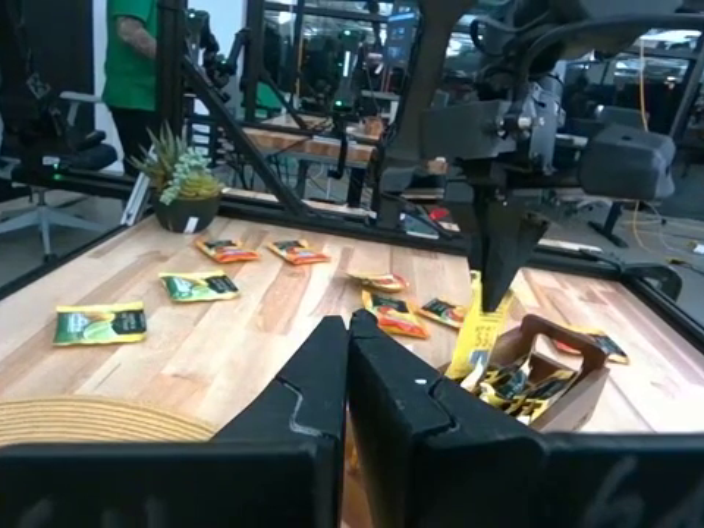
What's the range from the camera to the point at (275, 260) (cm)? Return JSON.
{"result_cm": 62.4}
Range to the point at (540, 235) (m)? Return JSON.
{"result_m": 0.343}
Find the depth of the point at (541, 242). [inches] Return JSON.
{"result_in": 33.7}
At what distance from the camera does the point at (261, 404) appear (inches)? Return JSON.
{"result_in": 2.6}
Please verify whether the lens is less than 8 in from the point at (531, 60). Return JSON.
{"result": false}
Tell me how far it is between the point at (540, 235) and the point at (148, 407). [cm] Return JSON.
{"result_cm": 30.2}
